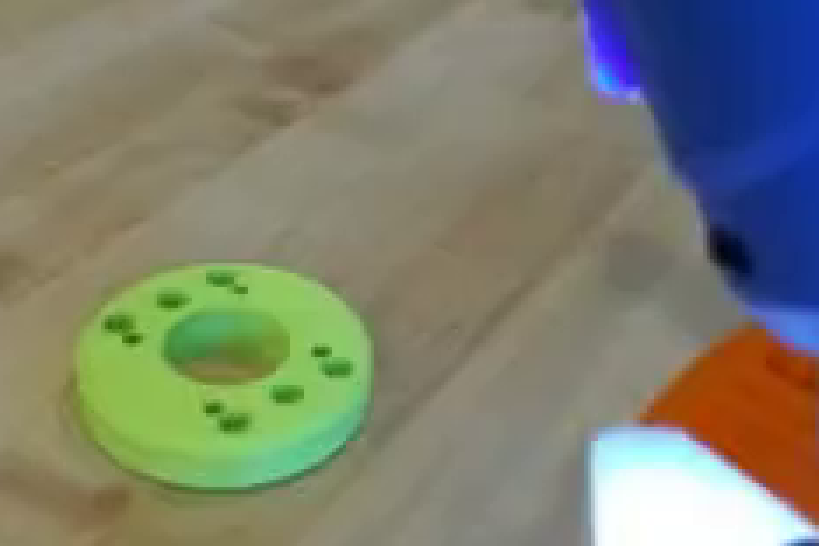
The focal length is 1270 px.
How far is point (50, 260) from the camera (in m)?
0.44
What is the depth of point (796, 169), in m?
0.10
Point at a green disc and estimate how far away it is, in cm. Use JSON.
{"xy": [229, 348], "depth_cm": 40.9}
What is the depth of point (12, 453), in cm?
37.1
